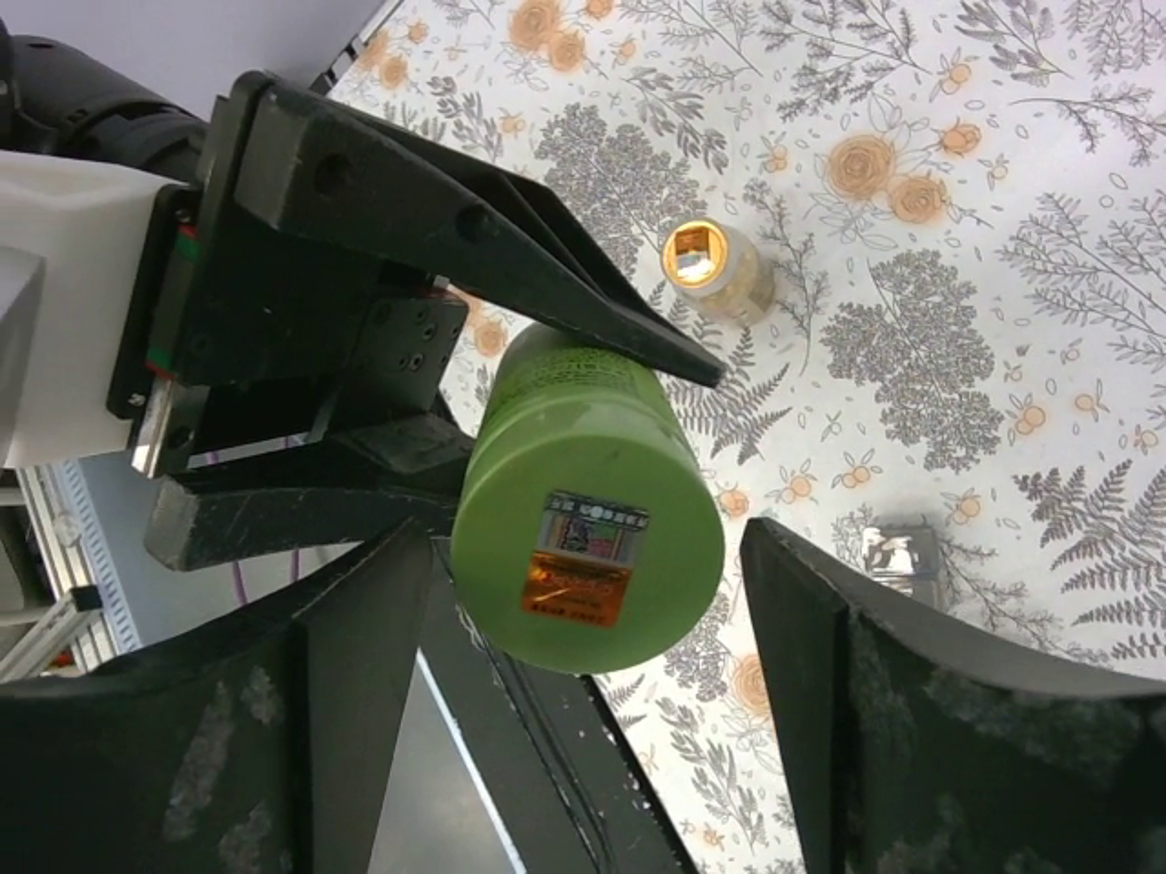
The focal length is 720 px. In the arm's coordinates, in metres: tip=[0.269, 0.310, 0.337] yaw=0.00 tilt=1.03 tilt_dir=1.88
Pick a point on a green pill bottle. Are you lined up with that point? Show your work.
Green pill bottle: pixel (589, 536)
Spot straight below the gripper: (581, 537)
Gap right in the image ≈ 0.013 m
Gap up in the image ≈ 0.001 m
Image right, in the arm's axes = (cos(yaw), sin(yaw)) = (cos(0.00), sin(0.00)) = (1.000, 0.000)
Image up, in the arm's axes = (-sin(yaw), cos(yaw)) = (0.000, 1.000)
Move = gap right × image right + gap up × image up = 0.013 × (1.000, 0.000) + 0.001 × (0.000, 1.000) = (0.013, 0.001) m
New position = tip + move = (0.269, 0.310) + (0.013, 0.001) = (0.282, 0.311) m
Distance to move = √(0.013² + 0.001²) = 0.013 m
Lined up (within 0.02 m)? 0.013 < 0.02, so yes
